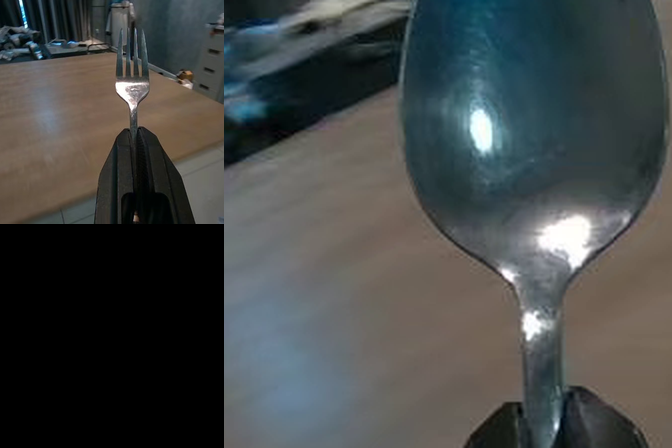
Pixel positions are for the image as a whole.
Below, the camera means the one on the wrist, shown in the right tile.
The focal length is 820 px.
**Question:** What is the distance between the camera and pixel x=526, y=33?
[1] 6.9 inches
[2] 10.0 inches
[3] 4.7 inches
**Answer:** 3

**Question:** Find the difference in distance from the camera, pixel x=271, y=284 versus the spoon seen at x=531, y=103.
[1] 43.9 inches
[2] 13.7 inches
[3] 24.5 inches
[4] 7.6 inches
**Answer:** 2

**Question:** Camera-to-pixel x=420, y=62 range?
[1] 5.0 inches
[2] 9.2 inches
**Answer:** 1

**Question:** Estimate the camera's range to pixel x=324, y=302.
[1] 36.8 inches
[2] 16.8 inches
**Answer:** 2

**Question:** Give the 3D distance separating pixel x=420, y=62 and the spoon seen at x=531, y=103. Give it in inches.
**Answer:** 0.8 inches

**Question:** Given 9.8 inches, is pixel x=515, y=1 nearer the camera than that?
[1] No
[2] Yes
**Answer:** 2

